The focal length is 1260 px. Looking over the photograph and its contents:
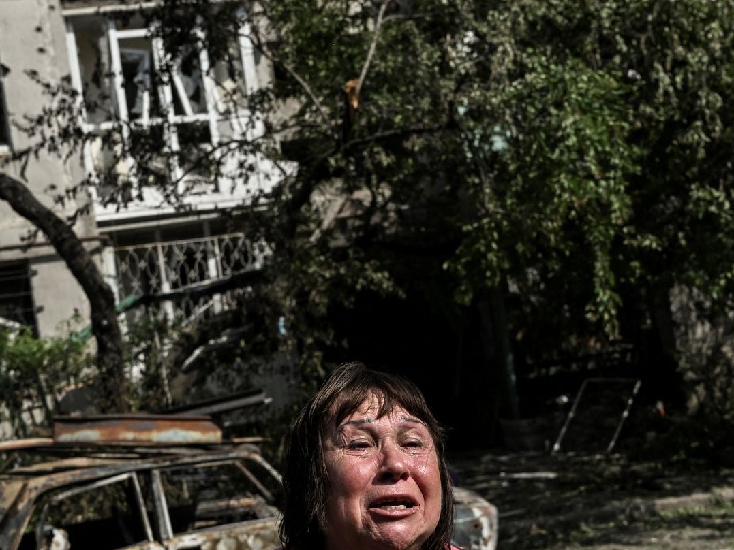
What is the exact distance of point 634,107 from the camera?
11.2 m

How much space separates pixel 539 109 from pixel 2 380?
26.7 feet

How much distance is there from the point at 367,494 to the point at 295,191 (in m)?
11.0

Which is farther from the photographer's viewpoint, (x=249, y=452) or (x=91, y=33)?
(x=91, y=33)

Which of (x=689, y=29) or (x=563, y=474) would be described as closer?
(x=689, y=29)

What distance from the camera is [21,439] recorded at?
11.2 metres

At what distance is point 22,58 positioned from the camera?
19265 millimetres

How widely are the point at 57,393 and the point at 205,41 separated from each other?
496 cm

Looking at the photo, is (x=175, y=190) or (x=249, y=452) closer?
(x=249, y=452)

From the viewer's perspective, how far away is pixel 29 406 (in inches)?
615

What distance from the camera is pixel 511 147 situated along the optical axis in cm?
1088

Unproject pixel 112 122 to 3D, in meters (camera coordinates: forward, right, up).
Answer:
(14.31, -2.87, 1.71)

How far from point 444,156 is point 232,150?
2633mm

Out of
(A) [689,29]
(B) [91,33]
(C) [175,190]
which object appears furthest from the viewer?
(B) [91,33]

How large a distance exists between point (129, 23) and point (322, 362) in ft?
28.9

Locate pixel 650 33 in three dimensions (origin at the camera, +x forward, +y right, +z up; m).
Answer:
(11.30, 2.51, 2.13)

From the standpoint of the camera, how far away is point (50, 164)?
1903 centimetres

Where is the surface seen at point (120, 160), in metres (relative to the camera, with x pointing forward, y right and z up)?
(14.23, -2.76, 1.27)

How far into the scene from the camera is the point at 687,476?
14.3m

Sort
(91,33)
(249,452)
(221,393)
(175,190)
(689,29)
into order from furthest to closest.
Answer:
(91,33) → (221,393) → (175,190) → (689,29) → (249,452)

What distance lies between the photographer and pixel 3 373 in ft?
50.9

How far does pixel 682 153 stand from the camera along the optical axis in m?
11.2

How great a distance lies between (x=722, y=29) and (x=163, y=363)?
707cm
